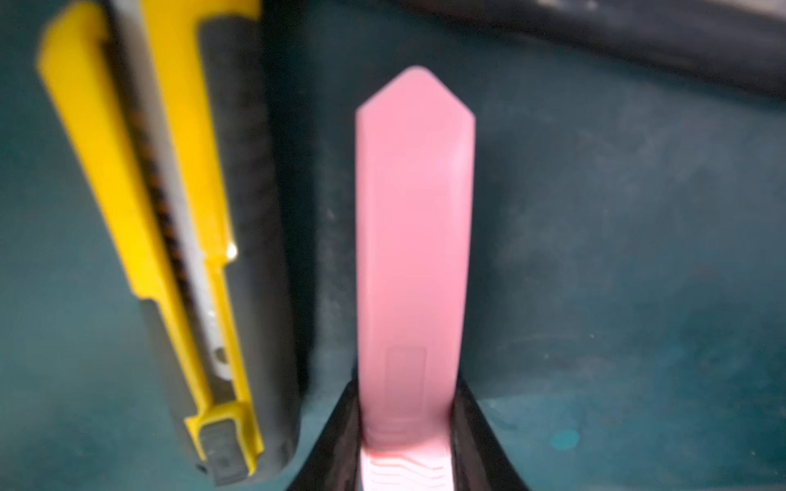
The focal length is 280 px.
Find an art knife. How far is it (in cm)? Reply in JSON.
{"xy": [414, 238], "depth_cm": 6.3}
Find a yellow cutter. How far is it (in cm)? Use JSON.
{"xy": [179, 238], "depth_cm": 5.4}
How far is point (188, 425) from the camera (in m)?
0.071
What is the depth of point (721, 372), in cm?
9.0
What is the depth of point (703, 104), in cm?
5.8
